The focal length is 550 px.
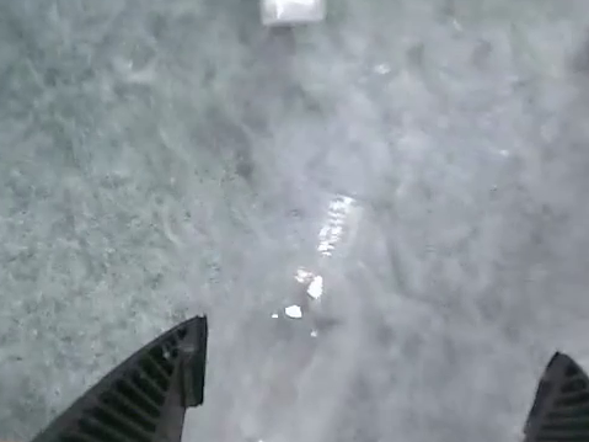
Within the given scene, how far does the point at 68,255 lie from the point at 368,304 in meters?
0.098

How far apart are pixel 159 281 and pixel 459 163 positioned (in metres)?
0.103

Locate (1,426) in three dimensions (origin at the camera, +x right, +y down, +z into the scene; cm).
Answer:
(-9.6, 6.8, 17.6)

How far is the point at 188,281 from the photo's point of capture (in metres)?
0.176

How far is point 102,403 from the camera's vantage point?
0.096 metres

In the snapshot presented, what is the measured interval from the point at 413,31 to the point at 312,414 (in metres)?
0.129

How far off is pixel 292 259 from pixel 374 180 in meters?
0.036

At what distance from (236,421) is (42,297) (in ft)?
0.251

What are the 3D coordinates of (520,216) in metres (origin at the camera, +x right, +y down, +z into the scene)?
(0.075, -0.001, 0.189)

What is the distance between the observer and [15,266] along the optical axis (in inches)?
6.59

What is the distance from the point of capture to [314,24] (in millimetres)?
168

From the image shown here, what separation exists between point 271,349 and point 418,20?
0.371 ft

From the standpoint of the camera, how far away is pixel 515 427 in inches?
8.01

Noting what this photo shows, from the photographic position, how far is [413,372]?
193 mm

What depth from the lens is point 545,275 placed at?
0.194 meters

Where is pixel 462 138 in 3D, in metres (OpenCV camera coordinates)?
(0.053, -0.026, 0.181)

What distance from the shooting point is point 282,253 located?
0.179 m

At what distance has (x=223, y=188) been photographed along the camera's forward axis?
6.79 inches
